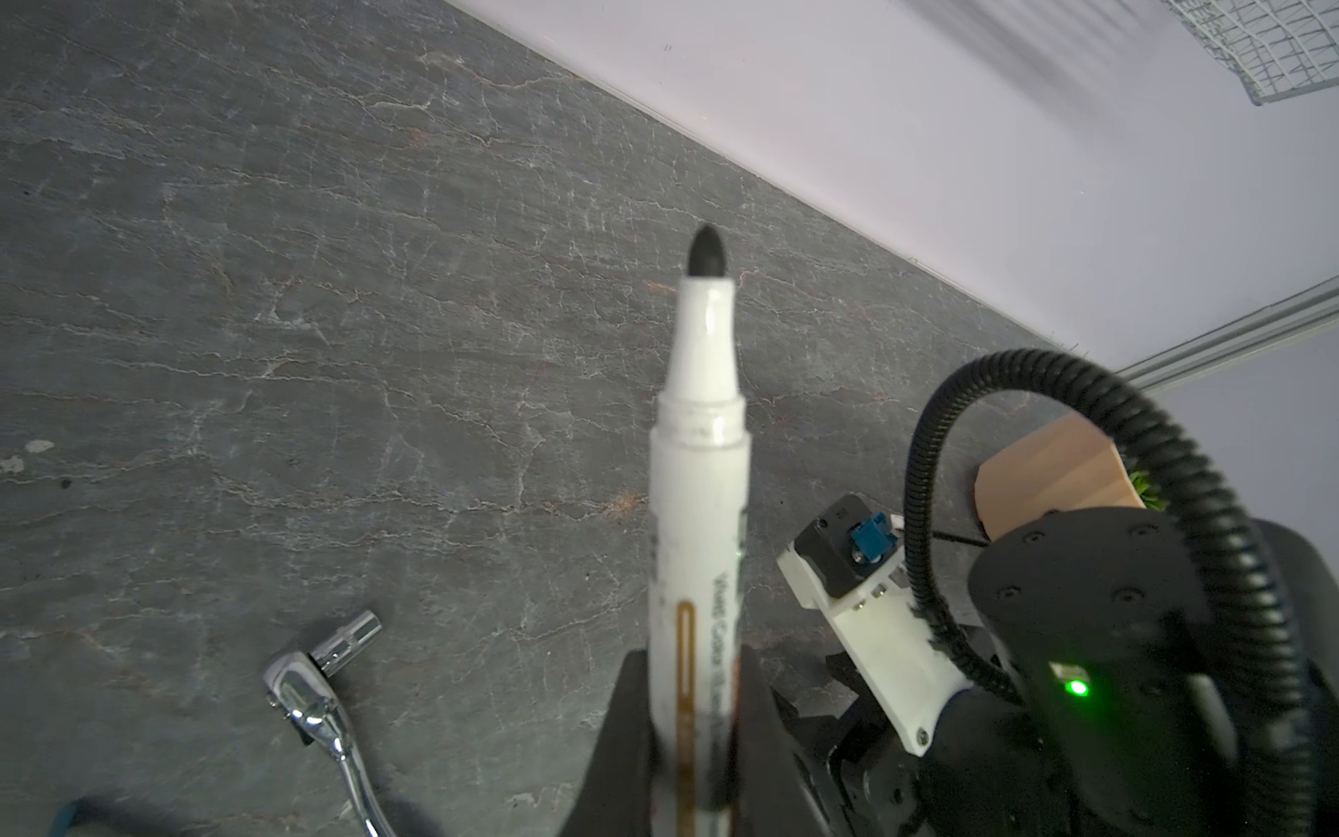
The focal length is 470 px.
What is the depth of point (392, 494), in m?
0.243
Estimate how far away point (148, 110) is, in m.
0.266
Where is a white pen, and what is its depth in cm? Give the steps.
Location: (699, 440)
Edge pixels: (653, 531), (744, 532)
Apparent size = sqrt((744 - 653)**2 + (532 - 531)**2) = 91 px
Real size ~ 1.2 cm
Distance from the camera = focal length * real size / apparent size = 470 * 1.2 / 91 = 6.2 cm
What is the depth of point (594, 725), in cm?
24.1
